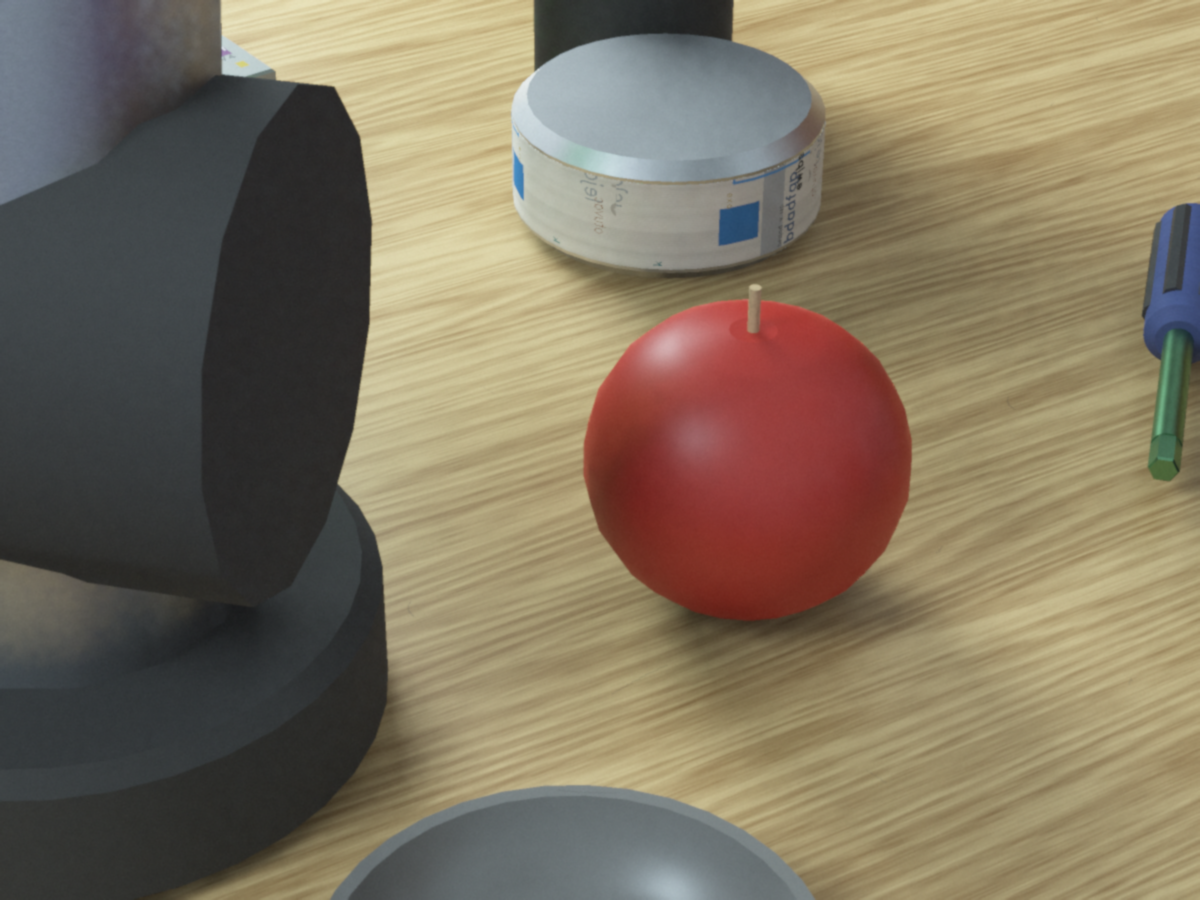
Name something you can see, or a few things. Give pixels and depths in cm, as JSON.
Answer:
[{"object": "screwdriver", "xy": [1172, 329], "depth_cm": 61.9}]

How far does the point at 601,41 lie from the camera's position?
0.702m

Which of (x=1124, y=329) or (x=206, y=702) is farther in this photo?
(x=1124, y=329)

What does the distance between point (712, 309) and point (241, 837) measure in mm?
149

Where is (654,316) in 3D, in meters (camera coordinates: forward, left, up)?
(0.647, -0.014, 0.035)

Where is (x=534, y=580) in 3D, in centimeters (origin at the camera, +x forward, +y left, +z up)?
(55.3, 1.4, -2.9)

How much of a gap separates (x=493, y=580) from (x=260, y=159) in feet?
0.513

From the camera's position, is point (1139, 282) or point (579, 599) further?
point (1139, 282)

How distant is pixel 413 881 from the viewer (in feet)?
1.491

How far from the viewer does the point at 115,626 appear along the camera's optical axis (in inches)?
18.25

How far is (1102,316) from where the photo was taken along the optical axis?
648 millimetres

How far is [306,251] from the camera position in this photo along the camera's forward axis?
0.453m

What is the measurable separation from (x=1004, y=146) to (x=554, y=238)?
0.481 ft

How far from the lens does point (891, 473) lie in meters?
0.516

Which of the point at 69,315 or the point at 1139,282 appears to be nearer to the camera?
the point at 69,315

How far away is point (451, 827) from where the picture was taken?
1.506 feet

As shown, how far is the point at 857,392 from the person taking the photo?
51.2 centimetres

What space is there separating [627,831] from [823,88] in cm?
35.0
